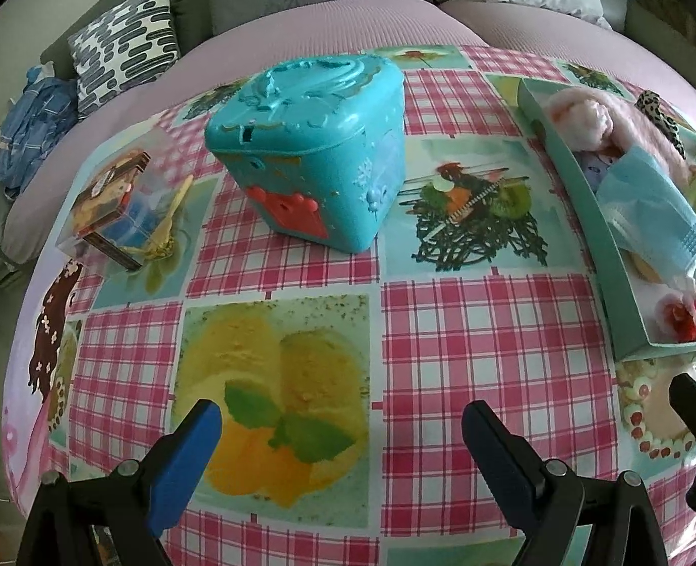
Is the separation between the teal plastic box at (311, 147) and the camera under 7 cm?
No
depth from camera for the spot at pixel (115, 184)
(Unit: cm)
17.0 cm
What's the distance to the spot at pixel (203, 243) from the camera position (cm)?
20.1 cm
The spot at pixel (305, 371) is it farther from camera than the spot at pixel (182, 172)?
No
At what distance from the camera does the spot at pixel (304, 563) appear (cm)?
9.7 cm
